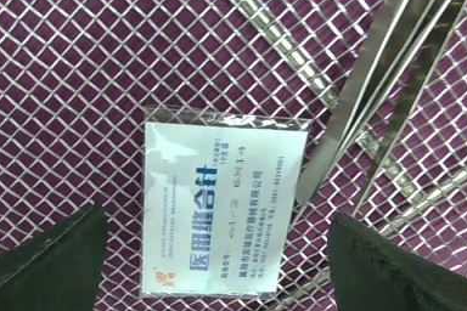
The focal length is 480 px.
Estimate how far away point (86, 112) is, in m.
0.14
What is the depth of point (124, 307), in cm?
18.0
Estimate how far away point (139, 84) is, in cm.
13.8
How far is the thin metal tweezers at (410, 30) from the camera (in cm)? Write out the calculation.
True span ≈ 2.0 cm
Opposite edges: (377, 13), (444, 48)
Span in pixels = √((444 − 377)² + (48 − 13)²) = 76 px
Depth = focal length × true span / span in pixels = 480 × 2.0 / 76 = 12.6 cm
